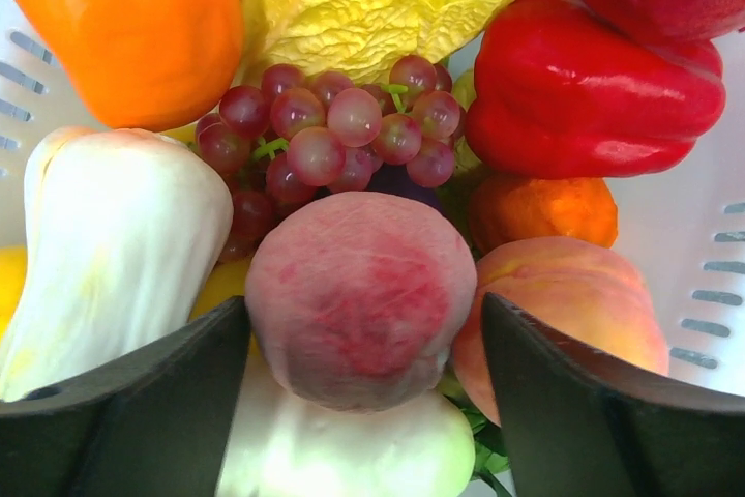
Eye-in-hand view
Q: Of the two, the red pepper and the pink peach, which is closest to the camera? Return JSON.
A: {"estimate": "pink peach"}
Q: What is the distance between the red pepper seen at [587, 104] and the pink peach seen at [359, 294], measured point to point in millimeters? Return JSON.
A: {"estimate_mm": 110}
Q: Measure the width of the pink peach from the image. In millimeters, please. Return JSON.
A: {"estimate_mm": 60}
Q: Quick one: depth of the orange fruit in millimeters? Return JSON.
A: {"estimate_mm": 121}
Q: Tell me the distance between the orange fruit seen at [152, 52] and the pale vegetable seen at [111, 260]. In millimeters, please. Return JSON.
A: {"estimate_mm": 58}
